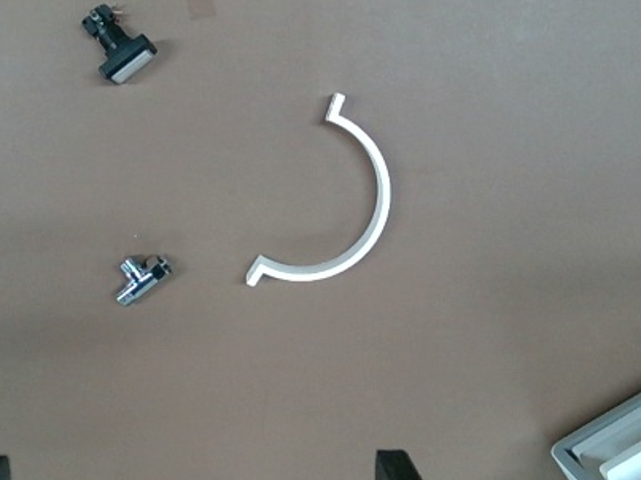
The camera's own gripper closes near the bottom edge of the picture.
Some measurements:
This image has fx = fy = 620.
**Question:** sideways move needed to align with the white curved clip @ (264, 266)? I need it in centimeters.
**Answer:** 3.7 centimeters right

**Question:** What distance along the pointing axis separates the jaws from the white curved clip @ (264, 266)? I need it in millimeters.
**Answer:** 420 millimeters

